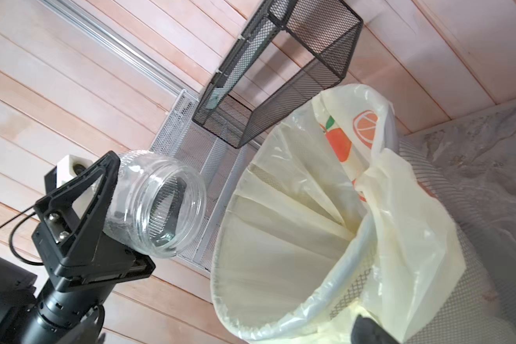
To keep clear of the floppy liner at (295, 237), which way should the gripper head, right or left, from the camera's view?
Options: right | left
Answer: left
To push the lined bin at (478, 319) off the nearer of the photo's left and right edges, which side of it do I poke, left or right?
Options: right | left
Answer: left
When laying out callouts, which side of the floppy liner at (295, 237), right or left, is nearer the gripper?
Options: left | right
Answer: left
